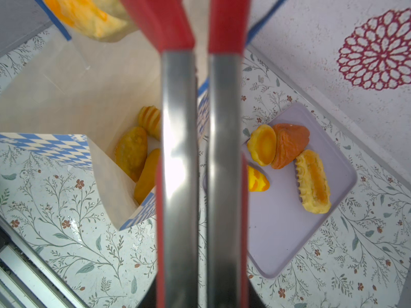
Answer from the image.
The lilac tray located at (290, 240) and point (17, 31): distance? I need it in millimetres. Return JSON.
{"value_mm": 845}
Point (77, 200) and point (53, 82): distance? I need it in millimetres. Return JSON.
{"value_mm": 275}
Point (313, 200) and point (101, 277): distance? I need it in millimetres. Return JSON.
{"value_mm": 486}
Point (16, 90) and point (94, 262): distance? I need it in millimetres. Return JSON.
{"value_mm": 331}
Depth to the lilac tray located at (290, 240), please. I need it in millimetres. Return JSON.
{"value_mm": 426}
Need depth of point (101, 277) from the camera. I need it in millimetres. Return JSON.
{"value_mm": 345}
